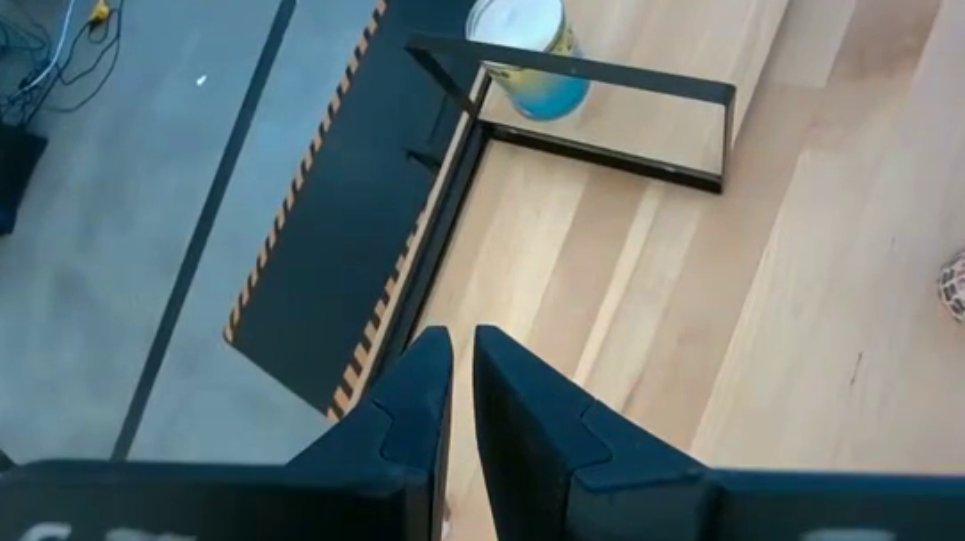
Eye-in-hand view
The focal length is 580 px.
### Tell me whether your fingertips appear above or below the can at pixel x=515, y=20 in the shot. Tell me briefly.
In the shot, the fingertips are below the can at pixel x=515, y=20.

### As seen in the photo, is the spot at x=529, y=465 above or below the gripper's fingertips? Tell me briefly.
In the photo, the spot at x=529, y=465 is below the gripper's fingertips.

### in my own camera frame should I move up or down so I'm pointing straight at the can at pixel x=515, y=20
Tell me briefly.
Shift up.

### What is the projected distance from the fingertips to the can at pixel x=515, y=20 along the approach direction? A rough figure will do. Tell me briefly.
Approx. 0.33m.

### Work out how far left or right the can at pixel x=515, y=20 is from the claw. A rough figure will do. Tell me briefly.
0.06m right, roughly.

